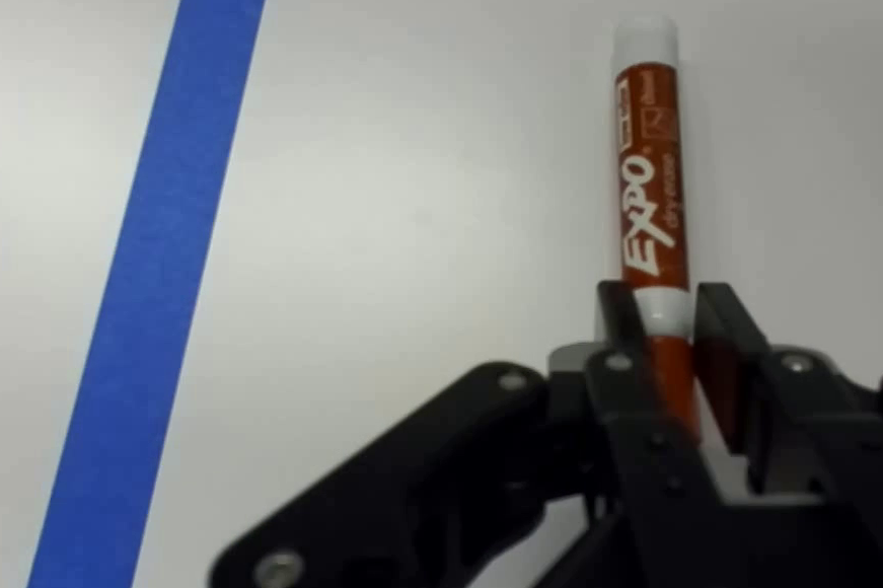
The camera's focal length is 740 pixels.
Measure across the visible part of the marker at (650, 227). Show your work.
Physical span: about 1.5 cm
Edge pixels: (621, 229), (684, 225)
Span in pixels = sqrt((684 - 621)^2 + (229 - 225)^2) = 63 px
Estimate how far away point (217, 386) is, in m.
0.189
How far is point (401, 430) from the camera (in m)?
0.108
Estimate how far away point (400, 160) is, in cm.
20.8
